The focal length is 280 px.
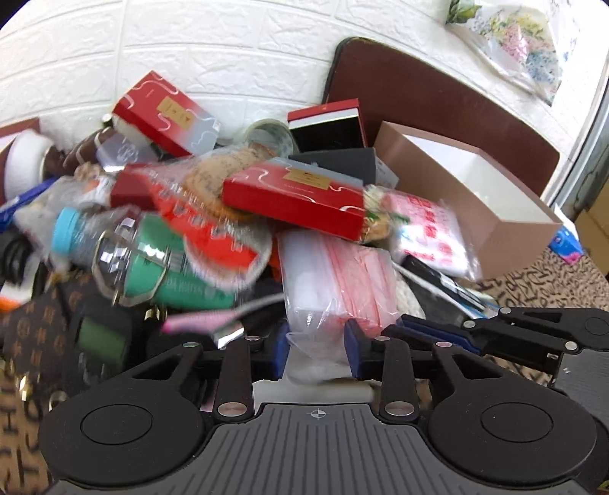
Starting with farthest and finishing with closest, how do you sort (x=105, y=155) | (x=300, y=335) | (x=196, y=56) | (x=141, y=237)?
(x=196, y=56), (x=105, y=155), (x=141, y=237), (x=300, y=335)

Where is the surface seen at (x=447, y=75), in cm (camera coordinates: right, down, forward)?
(24.3, -33.4, 40.0)

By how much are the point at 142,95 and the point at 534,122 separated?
35.97 inches

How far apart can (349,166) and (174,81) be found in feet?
0.900

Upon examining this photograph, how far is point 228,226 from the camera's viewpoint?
0.176 m

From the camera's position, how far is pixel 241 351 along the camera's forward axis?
9.0 cm

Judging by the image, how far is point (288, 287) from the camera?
5.99 inches

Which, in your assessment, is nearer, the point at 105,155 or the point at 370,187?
the point at 105,155

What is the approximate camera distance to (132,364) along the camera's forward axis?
0.148 metres

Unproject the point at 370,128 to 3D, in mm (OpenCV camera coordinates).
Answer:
(95, -223, 447)

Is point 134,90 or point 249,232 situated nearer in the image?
point 249,232

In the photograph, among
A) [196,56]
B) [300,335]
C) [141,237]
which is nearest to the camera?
[300,335]

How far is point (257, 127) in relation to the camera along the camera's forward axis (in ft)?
1.181

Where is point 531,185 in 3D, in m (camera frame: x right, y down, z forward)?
(0.696, -0.234, 0.695)

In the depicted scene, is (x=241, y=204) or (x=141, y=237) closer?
(x=141, y=237)

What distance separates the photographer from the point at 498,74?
424 mm

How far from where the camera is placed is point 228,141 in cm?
38.9

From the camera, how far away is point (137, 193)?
0.180 metres

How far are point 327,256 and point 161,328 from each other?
0.114 meters

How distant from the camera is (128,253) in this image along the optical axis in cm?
14.9

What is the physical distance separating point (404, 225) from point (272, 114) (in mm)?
277

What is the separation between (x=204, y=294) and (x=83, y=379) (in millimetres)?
109

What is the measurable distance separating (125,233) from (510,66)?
70.5cm
